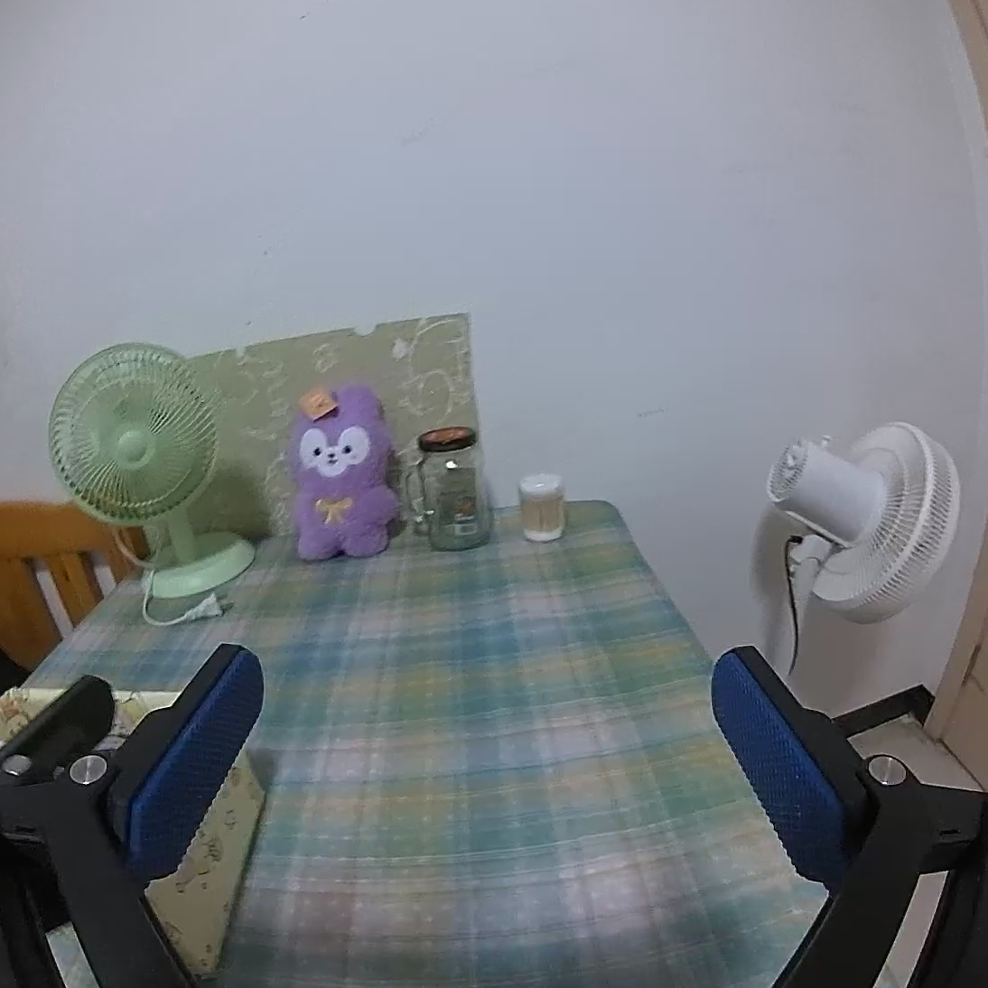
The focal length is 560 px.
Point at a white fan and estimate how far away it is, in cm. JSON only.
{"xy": [879, 509], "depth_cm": 60.4}
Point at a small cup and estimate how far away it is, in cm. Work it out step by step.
Location: (543, 493)
Endpoints: (540, 474), (544, 541)
Apparent span = √((544 - 540)² + (541 - 474)²) = 67 px
True span ≈ 8.2 cm
Depth = focal length · true span / apparent span = 560 · 8.2 / 67 = 68.5 cm
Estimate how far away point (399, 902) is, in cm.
25.0
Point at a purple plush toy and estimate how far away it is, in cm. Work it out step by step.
Location: (337, 456)
Endpoints: (334, 390), (349, 555)
Apparent span = √((349 - 334)² + (555 - 390)²) = 166 px
True span ≈ 21.8 cm
Depth = focal length · true span / apparent span = 560 · 21.8 / 166 = 73.5 cm
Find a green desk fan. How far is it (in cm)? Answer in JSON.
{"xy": [131, 424], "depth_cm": 52.5}
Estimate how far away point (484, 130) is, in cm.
62.7
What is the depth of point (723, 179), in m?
0.655
